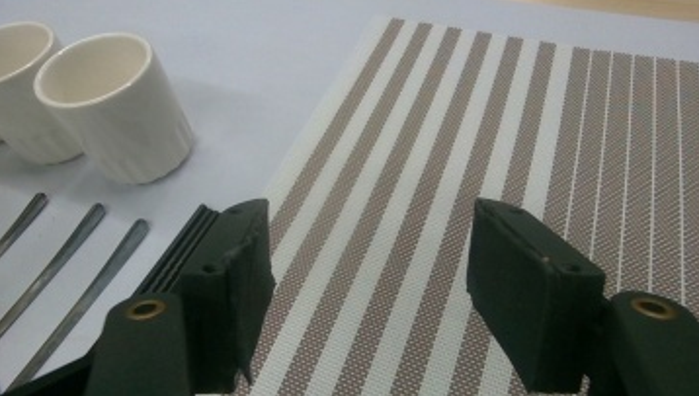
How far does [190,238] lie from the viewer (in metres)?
0.228

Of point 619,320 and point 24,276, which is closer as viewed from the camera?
point 619,320

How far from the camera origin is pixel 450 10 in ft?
1.130

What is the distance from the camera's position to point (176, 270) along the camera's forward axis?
0.218 meters

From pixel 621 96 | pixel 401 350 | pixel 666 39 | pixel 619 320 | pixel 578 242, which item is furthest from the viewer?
pixel 666 39

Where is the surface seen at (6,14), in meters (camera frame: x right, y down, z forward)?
(-0.336, -0.180, 0.401)

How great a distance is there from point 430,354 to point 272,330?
2.89 inches

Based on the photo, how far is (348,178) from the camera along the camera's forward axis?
25.0 cm

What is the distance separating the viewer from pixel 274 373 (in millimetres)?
187

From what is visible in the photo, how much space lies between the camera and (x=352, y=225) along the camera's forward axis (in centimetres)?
23.1

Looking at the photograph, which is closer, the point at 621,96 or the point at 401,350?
the point at 401,350

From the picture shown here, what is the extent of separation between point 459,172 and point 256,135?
0.427 feet

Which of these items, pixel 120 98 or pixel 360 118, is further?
pixel 360 118

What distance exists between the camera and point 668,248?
21.2 cm

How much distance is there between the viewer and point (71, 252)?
231mm

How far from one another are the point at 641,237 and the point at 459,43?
0.179 m

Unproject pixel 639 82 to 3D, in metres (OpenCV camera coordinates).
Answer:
(0.187, -0.074, 0.281)

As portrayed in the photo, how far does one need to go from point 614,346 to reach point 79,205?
0.278m

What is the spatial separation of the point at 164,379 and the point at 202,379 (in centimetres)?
2.5

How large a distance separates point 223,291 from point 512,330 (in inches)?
2.10

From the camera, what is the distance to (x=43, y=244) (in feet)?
0.773

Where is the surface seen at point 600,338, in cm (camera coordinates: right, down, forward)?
(4.0, 2.2, 6.8)

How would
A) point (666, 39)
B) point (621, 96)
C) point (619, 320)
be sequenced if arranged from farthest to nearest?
point (666, 39) → point (621, 96) → point (619, 320)
